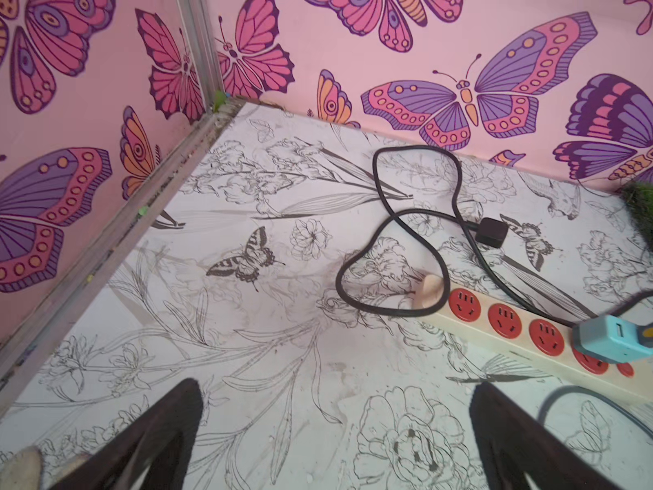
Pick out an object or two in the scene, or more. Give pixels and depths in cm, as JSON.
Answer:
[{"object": "teal adapter", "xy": [612, 339], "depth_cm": 24.4}]

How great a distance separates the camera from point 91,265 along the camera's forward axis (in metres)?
0.352

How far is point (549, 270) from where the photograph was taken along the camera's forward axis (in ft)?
1.227

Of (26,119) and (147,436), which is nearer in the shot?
(147,436)

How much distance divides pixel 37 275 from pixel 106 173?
14.3 cm

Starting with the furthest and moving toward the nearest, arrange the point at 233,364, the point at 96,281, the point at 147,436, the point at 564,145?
1. the point at 564,145
2. the point at 96,281
3. the point at 233,364
4. the point at 147,436

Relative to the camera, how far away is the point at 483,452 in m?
0.087

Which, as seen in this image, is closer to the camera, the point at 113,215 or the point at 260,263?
the point at 260,263

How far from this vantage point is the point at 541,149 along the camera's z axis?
1.597 feet

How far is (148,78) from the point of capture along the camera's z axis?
42.4cm

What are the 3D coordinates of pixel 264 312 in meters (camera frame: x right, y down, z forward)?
(-0.070, 0.071, 0.314)

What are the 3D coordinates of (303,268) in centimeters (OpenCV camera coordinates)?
(-2.9, 2.7, 34.8)

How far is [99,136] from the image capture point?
0.372 meters

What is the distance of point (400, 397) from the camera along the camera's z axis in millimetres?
277

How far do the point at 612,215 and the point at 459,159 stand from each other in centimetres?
26.6

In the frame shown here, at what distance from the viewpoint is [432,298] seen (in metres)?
0.305

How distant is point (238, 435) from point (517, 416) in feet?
0.821

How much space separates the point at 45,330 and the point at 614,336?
56.6 centimetres
